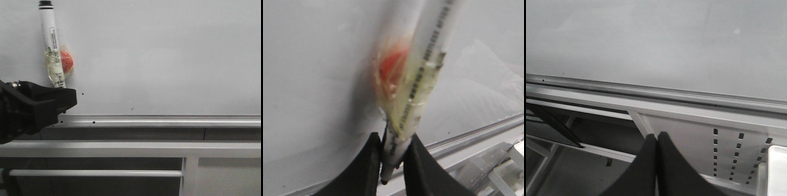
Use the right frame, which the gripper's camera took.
Question: What's the remaining forward stroke to the board at (648, 41)?
Answer: about 0.120 m

Question: is it lined up with the board at (648, 41) within 0.03 m or not
Answer: no

